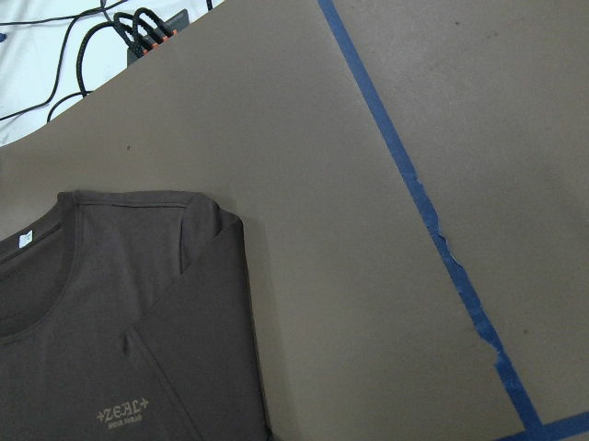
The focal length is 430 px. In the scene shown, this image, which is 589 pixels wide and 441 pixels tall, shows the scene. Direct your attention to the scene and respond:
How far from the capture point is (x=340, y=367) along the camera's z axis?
0.996ft

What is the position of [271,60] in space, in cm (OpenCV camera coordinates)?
(-2.1, -13.5, 36.1)

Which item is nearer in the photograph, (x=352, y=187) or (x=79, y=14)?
(x=352, y=187)

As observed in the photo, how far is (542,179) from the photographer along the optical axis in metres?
0.277

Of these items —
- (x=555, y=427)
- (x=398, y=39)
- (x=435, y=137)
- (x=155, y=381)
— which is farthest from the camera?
(x=155, y=381)

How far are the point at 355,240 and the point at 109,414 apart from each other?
0.259 meters

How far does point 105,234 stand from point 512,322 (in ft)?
1.120

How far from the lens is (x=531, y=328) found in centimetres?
26.6

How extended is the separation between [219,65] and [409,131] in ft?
0.593

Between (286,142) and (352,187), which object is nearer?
(352,187)

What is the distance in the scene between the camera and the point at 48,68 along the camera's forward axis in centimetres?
61.1

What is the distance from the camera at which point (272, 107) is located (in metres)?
0.354

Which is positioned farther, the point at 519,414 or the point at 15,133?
the point at 15,133

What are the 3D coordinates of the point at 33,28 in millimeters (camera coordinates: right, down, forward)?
(-394, -286, 636)

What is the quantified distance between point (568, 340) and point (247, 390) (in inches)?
8.55

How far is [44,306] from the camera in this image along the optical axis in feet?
1.333

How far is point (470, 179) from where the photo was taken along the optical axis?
0.292 metres

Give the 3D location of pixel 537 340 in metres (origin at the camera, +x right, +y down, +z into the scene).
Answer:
(0.150, 0.076, 0.264)

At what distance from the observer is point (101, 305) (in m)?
0.384

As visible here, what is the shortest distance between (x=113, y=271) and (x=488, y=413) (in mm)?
319

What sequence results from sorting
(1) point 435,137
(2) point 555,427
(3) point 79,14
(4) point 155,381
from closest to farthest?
(2) point 555,427 < (1) point 435,137 < (4) point 155,381 < (3) point 79,14

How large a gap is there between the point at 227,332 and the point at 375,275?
0.405ft

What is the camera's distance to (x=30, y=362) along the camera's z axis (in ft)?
1.318
